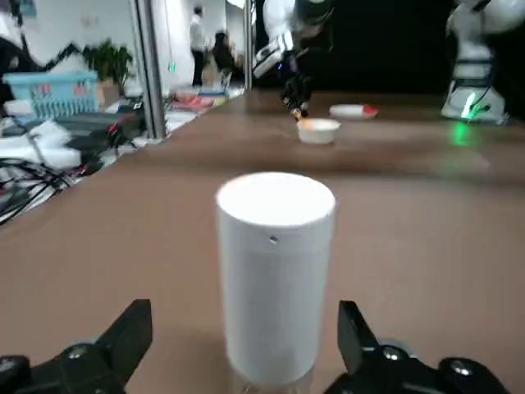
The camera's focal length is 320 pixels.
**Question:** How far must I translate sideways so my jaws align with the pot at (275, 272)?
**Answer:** 0.014 m to the right to line up with the pot at (275, 272).

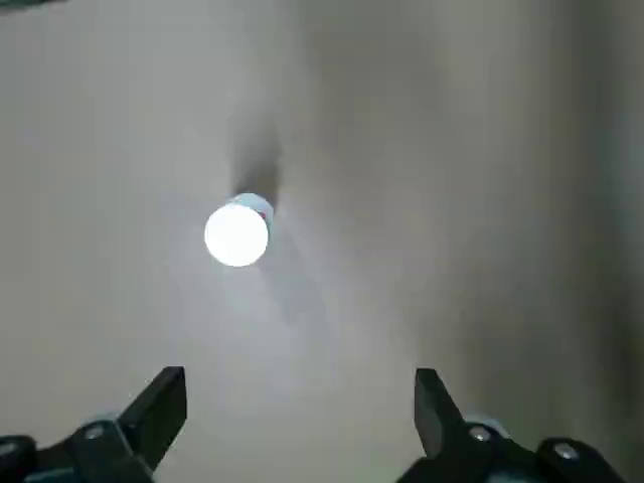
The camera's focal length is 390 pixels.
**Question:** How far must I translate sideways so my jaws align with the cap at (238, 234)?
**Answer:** 0.075 m to the left to line up with the cap at (238, 234).

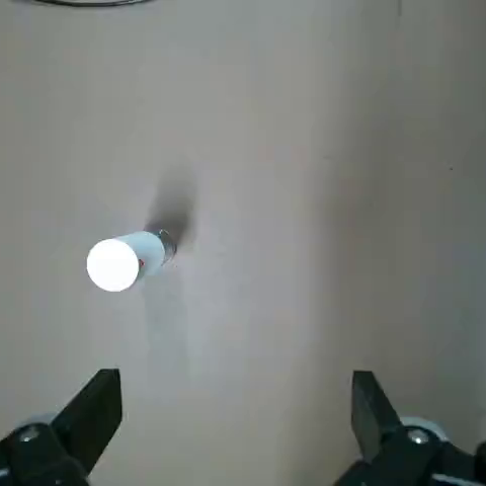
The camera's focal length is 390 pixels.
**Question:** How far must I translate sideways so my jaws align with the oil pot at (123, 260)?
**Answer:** 0.151 m to the left to line up with the oil pot at (123, 260).

